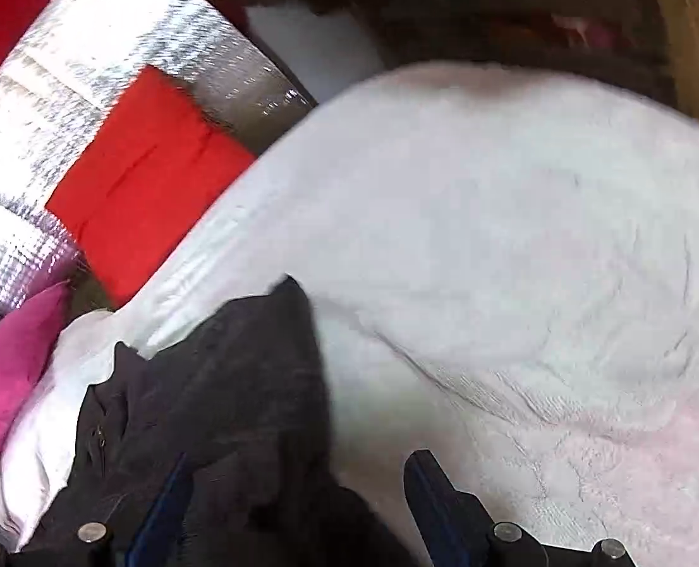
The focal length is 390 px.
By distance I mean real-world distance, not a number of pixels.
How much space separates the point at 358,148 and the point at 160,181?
442 mm

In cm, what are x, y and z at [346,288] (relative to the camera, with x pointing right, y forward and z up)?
(-0.2, 27.7, -0.4)

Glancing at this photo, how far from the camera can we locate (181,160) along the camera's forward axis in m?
0.654

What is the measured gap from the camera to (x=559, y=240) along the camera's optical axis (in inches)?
7.28

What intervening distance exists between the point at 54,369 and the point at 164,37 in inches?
27.84

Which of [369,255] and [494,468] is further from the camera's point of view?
[369,255]

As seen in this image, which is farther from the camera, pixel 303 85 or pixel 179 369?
pixel 303 85

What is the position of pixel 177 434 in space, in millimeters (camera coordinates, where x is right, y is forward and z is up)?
(-123, 246, -108)

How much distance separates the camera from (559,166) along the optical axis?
0.212 meters

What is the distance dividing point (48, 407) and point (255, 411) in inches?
21.02

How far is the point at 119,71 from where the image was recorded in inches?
25.46

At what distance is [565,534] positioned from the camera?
0.349ft

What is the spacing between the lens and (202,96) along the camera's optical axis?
0.745 meters

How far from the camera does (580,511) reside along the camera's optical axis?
10.8 centimetres

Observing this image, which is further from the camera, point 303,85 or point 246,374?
point 303,85

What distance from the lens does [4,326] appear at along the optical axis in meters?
0.594

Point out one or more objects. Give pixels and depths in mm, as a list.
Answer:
- foil panel (36,127): 620 mm
- red pillow (150,184): 660 mm
- blanket (541,285): 179 mm
- jacket (225,411): 225 mm
- magenta pillow (4,380): 444 mm

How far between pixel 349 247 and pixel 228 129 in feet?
2.137
